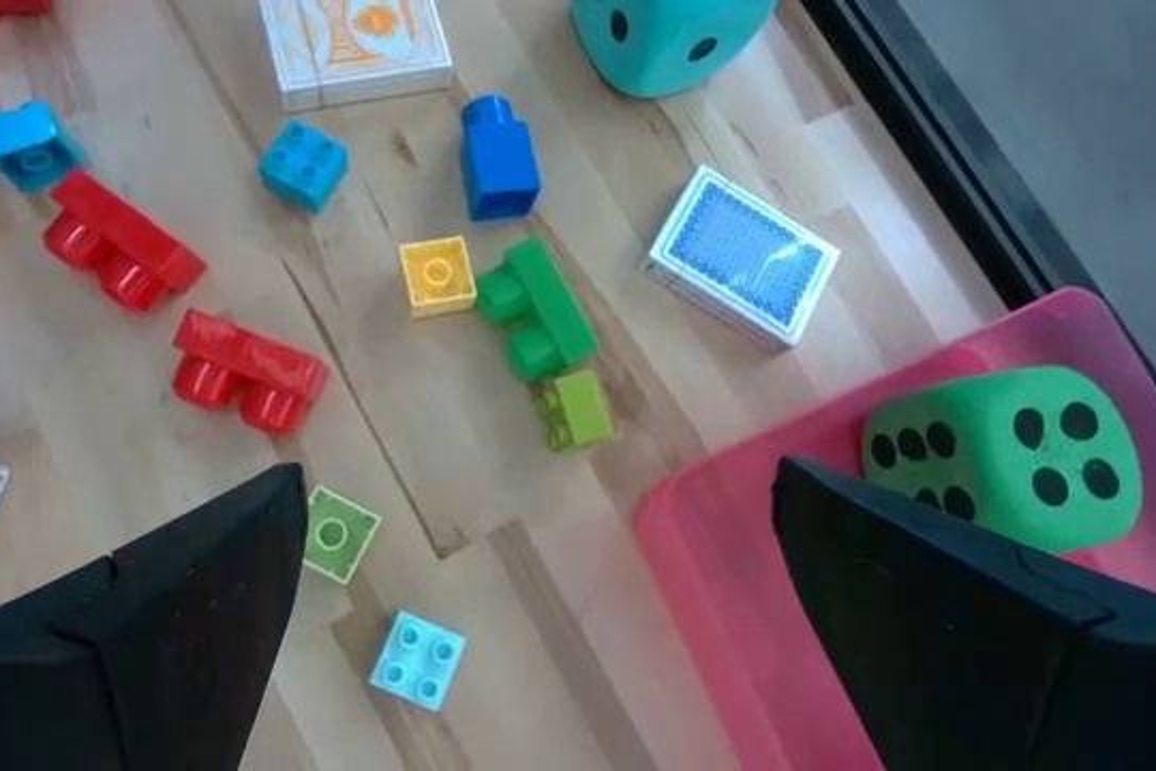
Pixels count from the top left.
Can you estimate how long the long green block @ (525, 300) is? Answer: 6.0 cm
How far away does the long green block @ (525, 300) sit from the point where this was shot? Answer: 34.0 cm
